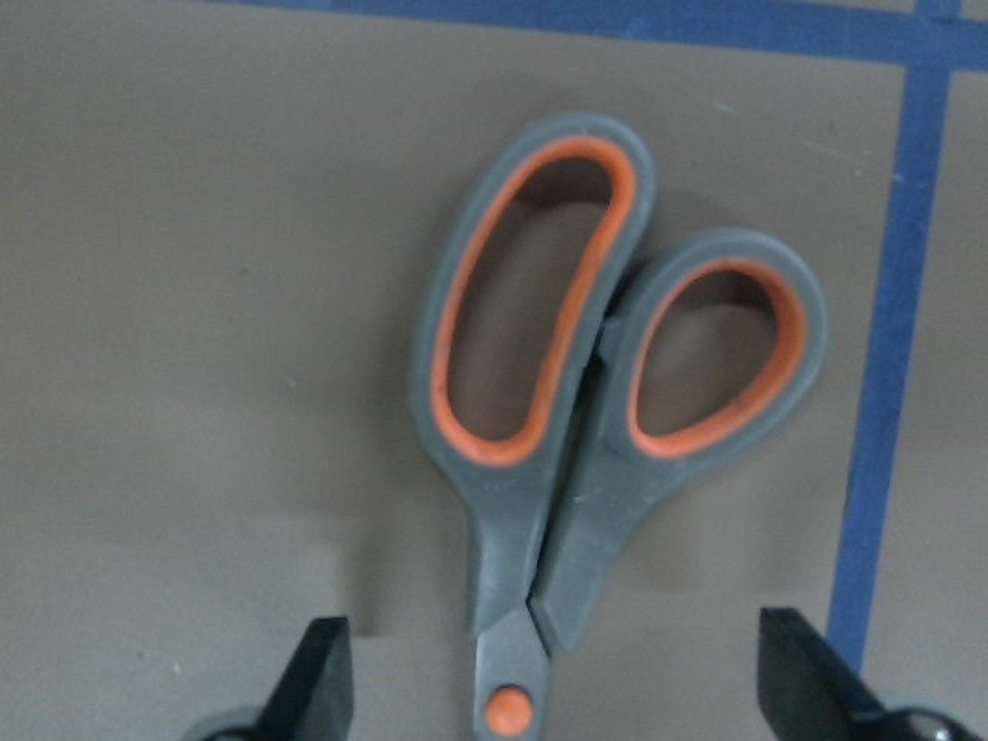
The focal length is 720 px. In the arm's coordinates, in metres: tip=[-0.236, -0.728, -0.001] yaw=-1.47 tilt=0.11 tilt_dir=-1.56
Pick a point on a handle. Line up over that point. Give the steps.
Handle: at (502, 477)
Going straight down, the gripper lands at: (550, 631)
Error right in the image ≈ -0.011 m
Error up in the image ≈ 0.040 m
Image right, in the arm's axes = (cos(yaw), sin(yaw)) = (cos(-1.47), sin(-1.47)) = (0.101, -0.995)
Image up, in the arm's axes = (-sin(yaw), cos(yaw)) = (0.995, 0.101)
Move = error right × image right + error up × image up = -0.011 × (0.101, -0.995) + 0.040 × (0.995, 0.101) = (0.039, 0.015) m
New position = tip + move = (-0.236, -0.728) + (0.039, 0.015) = (-0.197, -0.713) m
Distance to move = √(0.039² + 0.015²) = 0.042 m
Lined up before the move (within 0.02 m)? 0.042 ≥ 0.02, so no
